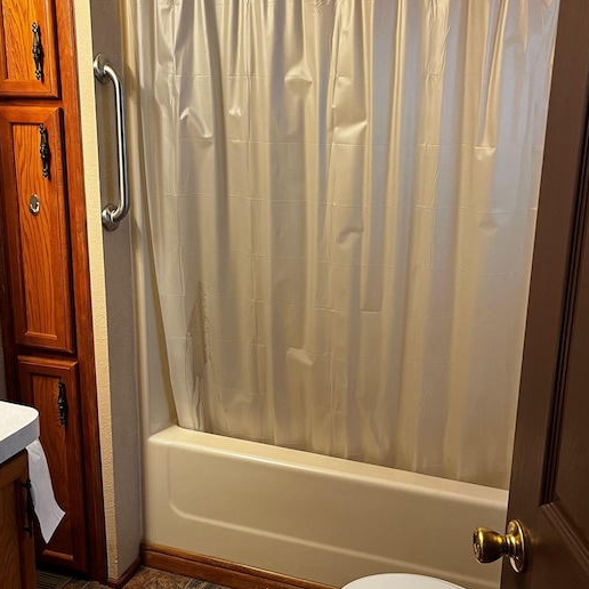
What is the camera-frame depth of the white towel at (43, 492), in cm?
157.8
